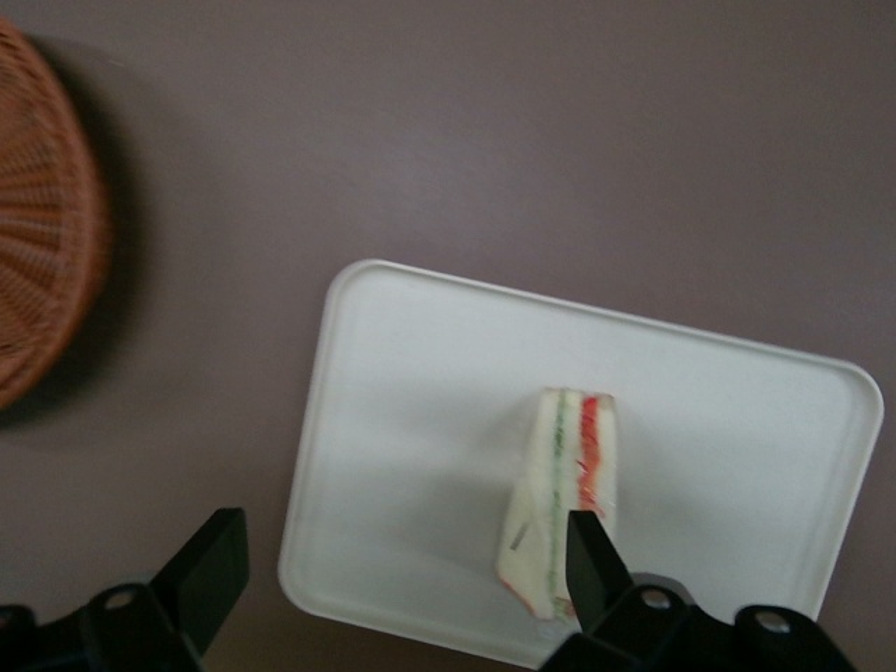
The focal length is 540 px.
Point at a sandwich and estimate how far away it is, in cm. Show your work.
Location: (564, 497)
Edges: (535, 615), (590, 395)
Span in the image = √((590 - 535)² + (615 - 395)²) = 227 px
Physical span ≈ 14.6 cm
Depth = focal length · physical span / span in the image = 540 · 14.6 / 227 = 34.7 cm
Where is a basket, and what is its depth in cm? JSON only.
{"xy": [42, 224], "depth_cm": 37.4}
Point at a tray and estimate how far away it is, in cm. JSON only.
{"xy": [420, 406], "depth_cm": 38.5}
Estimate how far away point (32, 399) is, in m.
0.405
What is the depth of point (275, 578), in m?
0.408
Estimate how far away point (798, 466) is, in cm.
36.9
